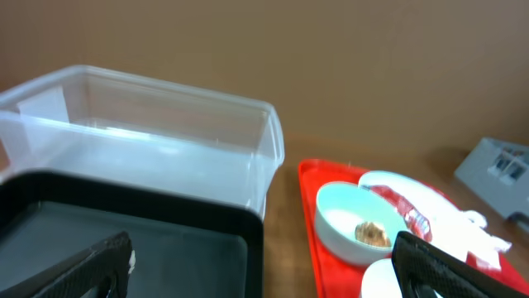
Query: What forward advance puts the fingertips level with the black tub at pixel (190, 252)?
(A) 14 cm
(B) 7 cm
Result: A
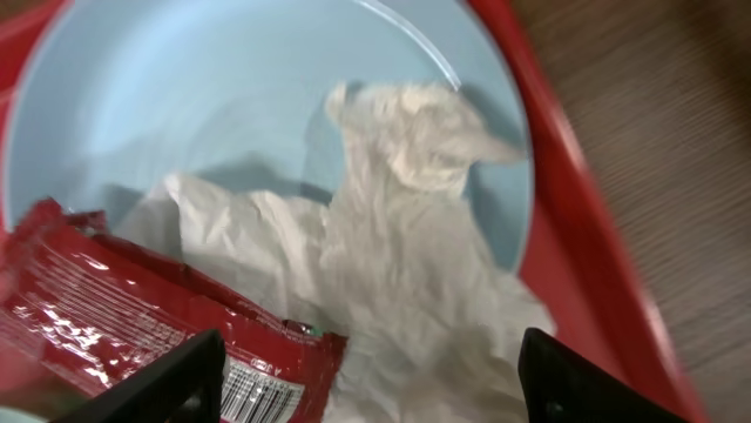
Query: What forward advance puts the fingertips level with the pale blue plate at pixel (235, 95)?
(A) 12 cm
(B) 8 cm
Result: B
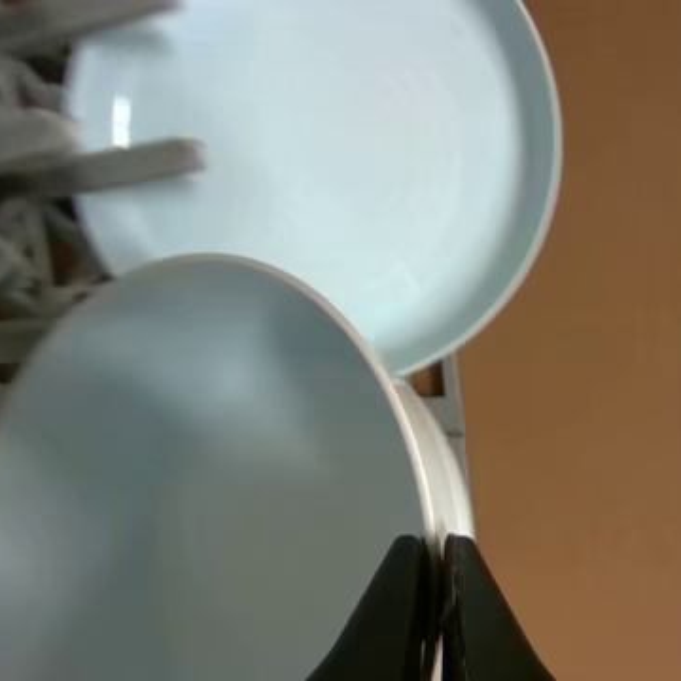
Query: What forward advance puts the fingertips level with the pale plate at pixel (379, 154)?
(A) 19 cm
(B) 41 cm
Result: A
